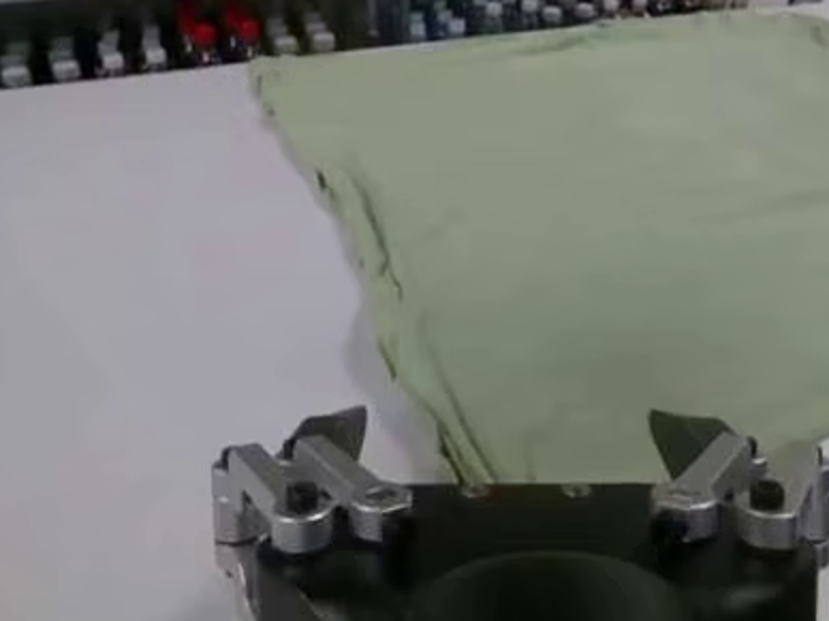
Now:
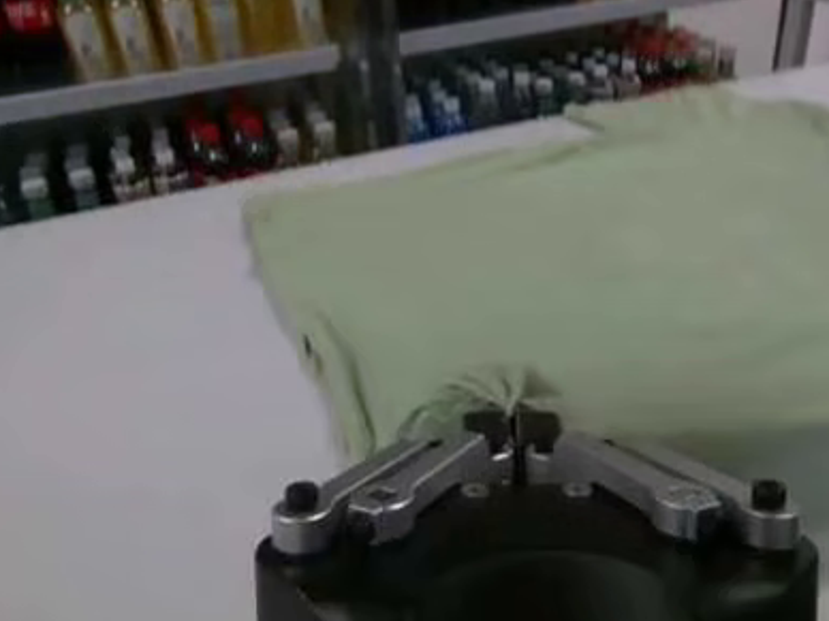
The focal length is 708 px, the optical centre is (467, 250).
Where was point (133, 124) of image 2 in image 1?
[122, 19]
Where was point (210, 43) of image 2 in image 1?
out of view
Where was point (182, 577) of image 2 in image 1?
[190, 434]
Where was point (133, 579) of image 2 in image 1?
[137, 433]
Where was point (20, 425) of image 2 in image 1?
[11, 279]
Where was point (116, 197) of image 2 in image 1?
hidden
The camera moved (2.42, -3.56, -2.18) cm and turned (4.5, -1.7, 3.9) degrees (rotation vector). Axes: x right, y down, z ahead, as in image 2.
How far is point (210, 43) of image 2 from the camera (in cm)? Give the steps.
Same point in image 1: out of view, so can't triangulate
Depth by eye ≈ 121.0 cm
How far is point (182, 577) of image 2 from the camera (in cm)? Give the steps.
Same point in image 1: (190, 434)
Lens distortion: small
With the camera's turn undone = (190, 434) rotated by (-4.5, 1.7, -3.9) degrees = (223, 510)
Parallax in y = 510 - 577 = -67 px
Pixels from centre = 510 - 250 = 260 px
Depth = (focal length × move down - pixels from centre × move ahead) / parallax = (708 × (-3.56) - 260 × (-2.18)) / (-67) = (-2520.48 - (-566.8)) / (-67) = -1953.68 / (-67) = 29.2 cm
